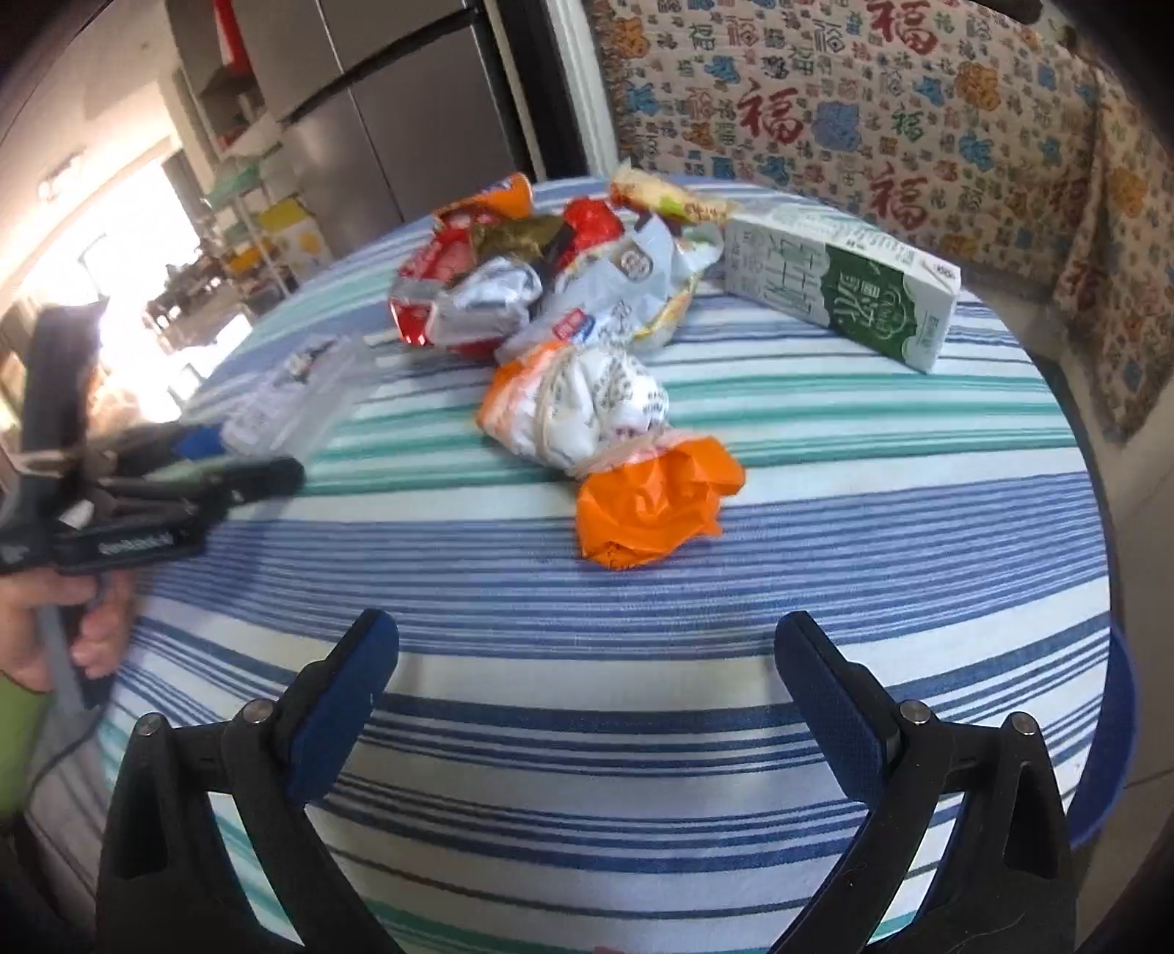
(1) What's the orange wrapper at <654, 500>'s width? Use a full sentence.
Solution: The true width of the orange wrapper at <654, 500> is 2.7 centimetres.
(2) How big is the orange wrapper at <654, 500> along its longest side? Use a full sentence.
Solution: At full length, the orange wrapper at <654, 500> measures close to 5.2 centimetres.
